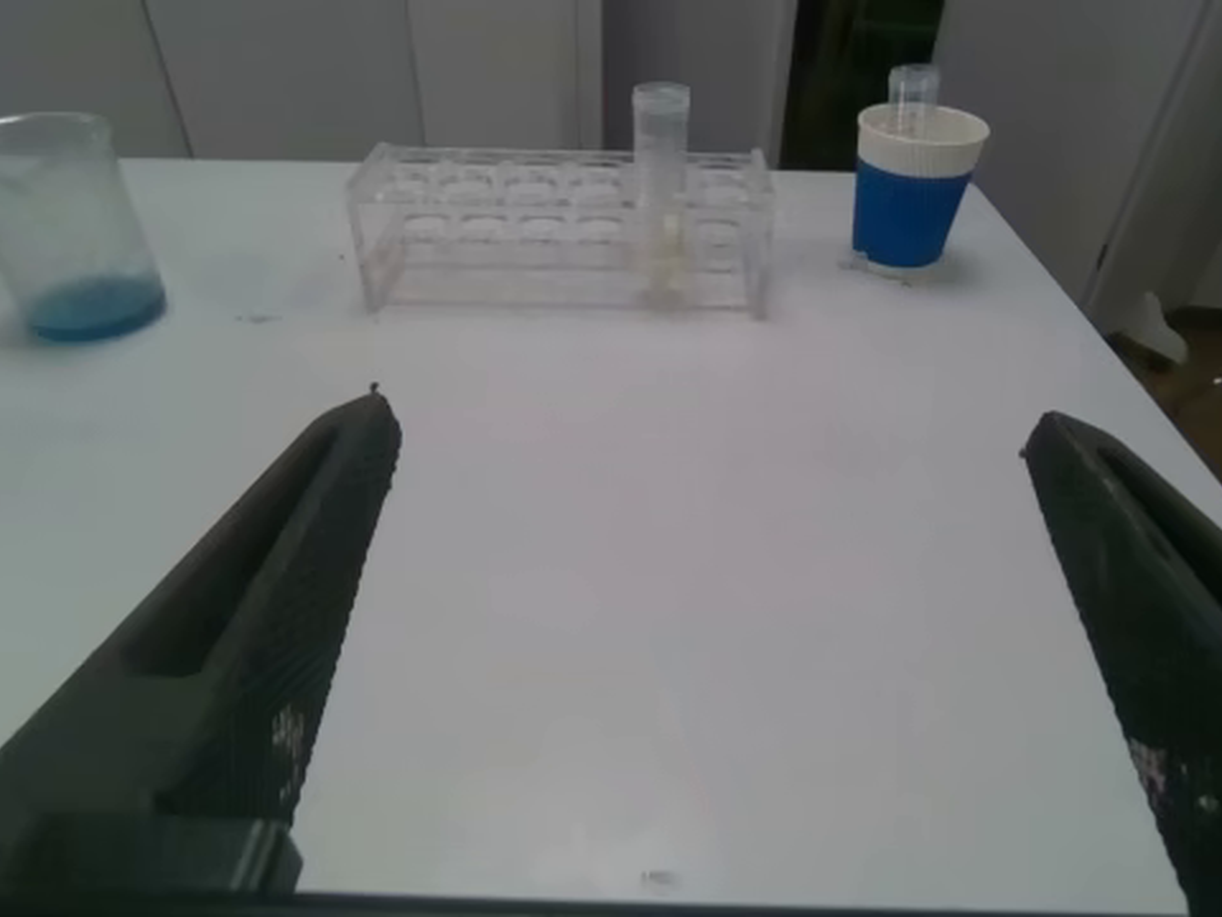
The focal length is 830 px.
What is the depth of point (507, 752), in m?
0.27
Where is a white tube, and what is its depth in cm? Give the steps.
Pixel: (660, 189)
Endpoints: (660, 82), (660, 309)
Size in pixels = 309 - 82 = 227 px
True size ~ 12.5 cm
Distance from the camera = focal length * true size / size in pixels = 830 * 12.5 / 227 = 45.7 cm
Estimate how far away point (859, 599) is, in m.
0.32
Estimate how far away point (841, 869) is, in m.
0.24
